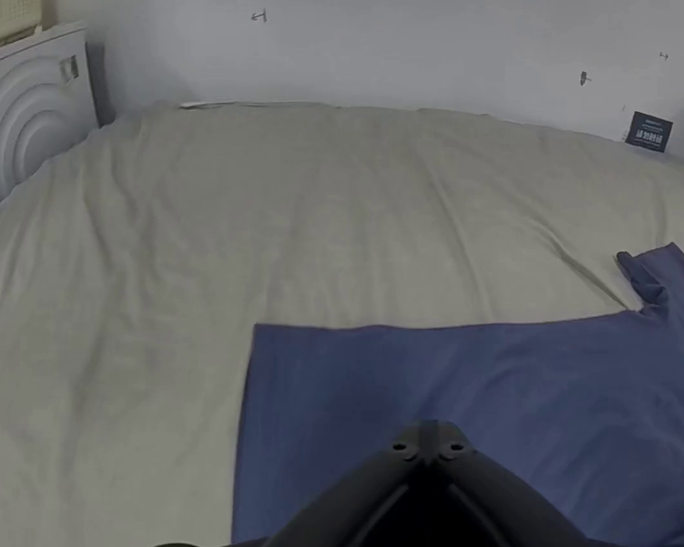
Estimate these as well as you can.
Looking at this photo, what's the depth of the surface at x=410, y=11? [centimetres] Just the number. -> 82.8
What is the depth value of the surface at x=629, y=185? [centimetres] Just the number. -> 60.9
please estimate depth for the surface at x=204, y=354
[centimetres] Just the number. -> 33.3
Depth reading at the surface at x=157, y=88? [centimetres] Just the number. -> 107.8
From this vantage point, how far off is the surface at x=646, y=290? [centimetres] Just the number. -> 34.7
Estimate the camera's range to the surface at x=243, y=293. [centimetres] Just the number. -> 38.9
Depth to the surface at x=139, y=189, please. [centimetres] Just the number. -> 58.1
